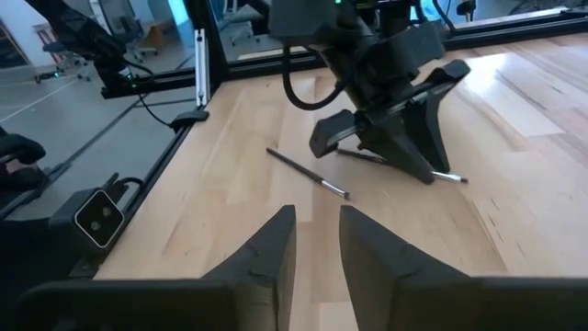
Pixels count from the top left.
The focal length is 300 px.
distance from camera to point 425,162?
Close to 0.294 metres.
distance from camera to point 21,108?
Close to 3.189 metres.
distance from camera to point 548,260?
Close to 0.208 metres.
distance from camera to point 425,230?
Close to 0.246 metres.
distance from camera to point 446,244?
Close to 0.232 metres.
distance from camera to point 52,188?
Close to 1.961 metres.
